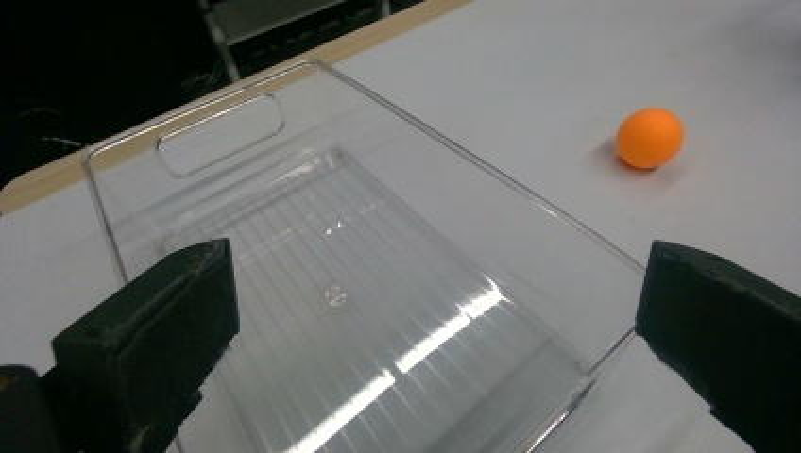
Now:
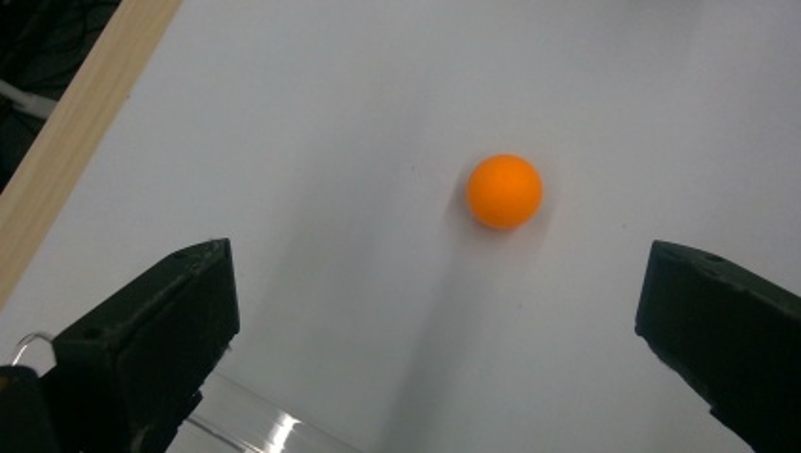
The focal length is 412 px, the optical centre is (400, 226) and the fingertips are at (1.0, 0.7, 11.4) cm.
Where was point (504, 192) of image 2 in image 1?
[646, 135]
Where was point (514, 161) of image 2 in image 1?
[662, 113]
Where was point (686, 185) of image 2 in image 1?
out of view
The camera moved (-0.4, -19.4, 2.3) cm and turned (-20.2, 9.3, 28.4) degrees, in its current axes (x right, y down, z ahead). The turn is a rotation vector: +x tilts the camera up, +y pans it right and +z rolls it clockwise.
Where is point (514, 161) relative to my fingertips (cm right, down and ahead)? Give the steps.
Same point in image 1: (662, 113)
Lens distortion: small
Corrected for the turn = (662, 113) rotated by (20.2, -9.3, -28.4) degrees = (493, -167)
Parallax in y = -167 - 161 = -328 px
Pixels from centre = -167 - 226 = -393 px
Depth = (focal length * move down - pixels from centre * move ahead) / parallax = (412 * (-19.4) - (-393) * 2.3) / (-328) = (-7992.8 - (-903.9)) / (-328) = -7088.9 / (-328) = 21.6 cm
Right of the camera = (x - centre x) * depth / focal length = (514 - 400) * 21.6 / 412 = 6.0 cm
Down from the camera = (y - centre y) * depth / focal length = (161 - 226) * 21.6 / 412 = -3.4 cm
From the fingertips = (right, down, depth) - fingertips = (6.0, -3.4, 21.6) - (1.0, 0.7, 11.4) = (5.0, -4.1, 10.2) cm
Would the fingertips close on that exact spot? no
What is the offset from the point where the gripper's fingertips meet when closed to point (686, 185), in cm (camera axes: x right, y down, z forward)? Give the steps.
Same point in image 1: out of view, so can't triangulate
Depth ≈ 22.8 cm
Right of the camera ≈ 16.0 cm
Down from the camera ≈ -2.3 cm
From the fingertips = (right, down, depth) - fingertips = (16.0, -2.3, 22.8) - (1.0, 0.7, 11.4) = (15.0, -3.0, 11.4) cm
Would the fingertips close on that exact spot? no
